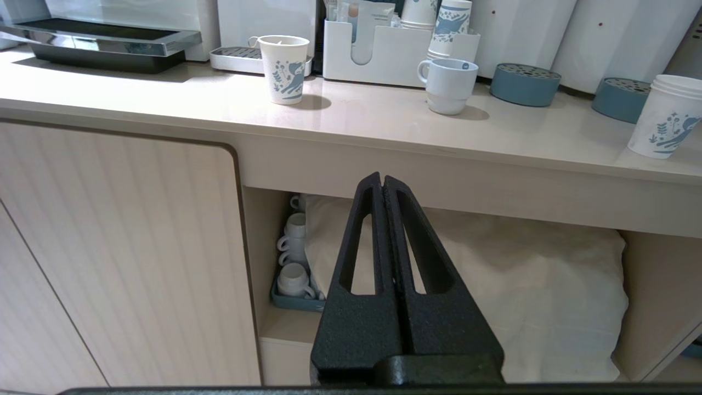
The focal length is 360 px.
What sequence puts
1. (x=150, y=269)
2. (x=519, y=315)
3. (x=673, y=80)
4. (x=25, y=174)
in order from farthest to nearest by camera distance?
(x=519, y=315) > (x=150, y=269) > (x=25, y=174) > (x=673, y=80)

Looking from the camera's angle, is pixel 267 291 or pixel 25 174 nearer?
pixel 25 174

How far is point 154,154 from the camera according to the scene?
0.509 m

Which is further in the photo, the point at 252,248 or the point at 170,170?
the point at 252,248

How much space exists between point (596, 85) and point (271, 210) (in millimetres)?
701

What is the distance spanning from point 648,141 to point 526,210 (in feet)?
0.618

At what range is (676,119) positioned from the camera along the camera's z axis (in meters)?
0.468

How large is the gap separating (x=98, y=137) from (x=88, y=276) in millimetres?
328

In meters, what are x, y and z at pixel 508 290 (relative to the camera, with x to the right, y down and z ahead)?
(0.327, 0.188, 0.743)

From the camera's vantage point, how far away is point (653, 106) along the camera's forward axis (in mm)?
481

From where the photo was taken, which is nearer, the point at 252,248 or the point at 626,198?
the point at 626,198

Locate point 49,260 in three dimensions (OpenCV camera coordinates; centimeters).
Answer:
(-56.8, 11.4, 66.6)

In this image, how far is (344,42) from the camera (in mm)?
637

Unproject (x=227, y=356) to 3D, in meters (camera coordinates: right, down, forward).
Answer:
(-0.275, 0.348, 0.791)

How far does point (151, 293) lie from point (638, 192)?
2.734ft

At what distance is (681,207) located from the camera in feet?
1.649

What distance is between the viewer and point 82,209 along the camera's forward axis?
0.583 metres

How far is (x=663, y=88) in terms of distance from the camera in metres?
0.466

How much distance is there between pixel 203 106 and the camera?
0.518 m

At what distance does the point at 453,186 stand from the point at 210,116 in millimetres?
354

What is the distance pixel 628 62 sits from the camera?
67.6cm

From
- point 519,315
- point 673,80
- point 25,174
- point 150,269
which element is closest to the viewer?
point 673,80

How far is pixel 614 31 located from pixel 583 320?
1.901ft
